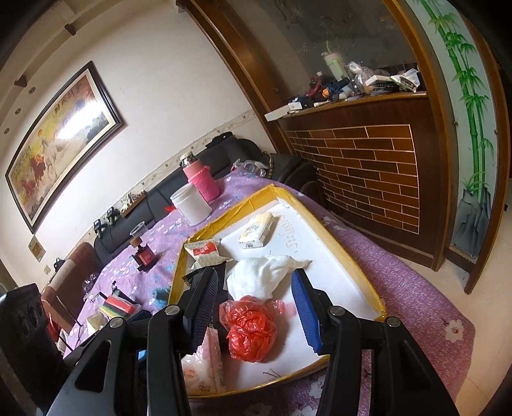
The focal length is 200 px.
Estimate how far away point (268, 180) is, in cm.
52.5
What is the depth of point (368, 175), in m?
0.80
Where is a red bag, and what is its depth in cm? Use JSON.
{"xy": [251, 330], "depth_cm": 16.2}
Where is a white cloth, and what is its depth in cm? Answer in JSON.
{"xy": [259, 275], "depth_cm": 21.0}
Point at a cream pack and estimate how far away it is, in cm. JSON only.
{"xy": [258, 234], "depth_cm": 31.1}
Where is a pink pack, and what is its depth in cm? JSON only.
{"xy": [203, 368], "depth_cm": 14.7}
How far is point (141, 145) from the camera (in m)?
1.56
